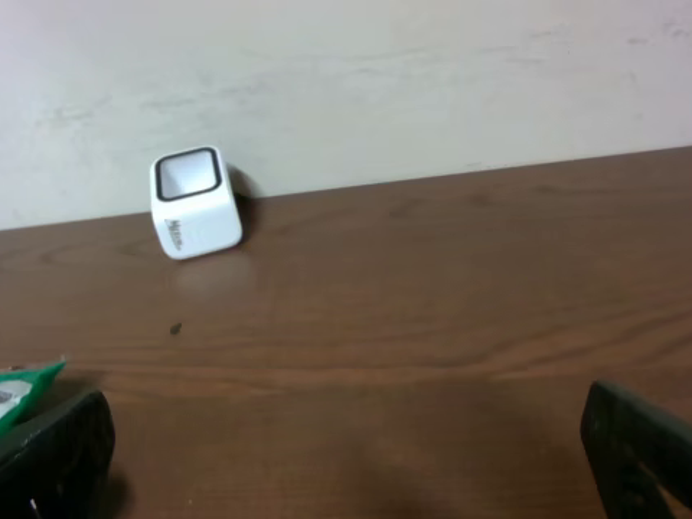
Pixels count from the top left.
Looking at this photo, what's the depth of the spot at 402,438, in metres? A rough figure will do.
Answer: About 0.28 m from the camera.
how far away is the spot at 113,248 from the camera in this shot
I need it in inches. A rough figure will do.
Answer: About 22 in from the camera.
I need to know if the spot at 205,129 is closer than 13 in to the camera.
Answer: No
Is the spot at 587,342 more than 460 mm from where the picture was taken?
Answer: No
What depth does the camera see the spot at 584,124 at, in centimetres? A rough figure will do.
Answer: I'd estimate 55 cm.
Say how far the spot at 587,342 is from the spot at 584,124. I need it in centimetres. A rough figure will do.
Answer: About 34 cm.
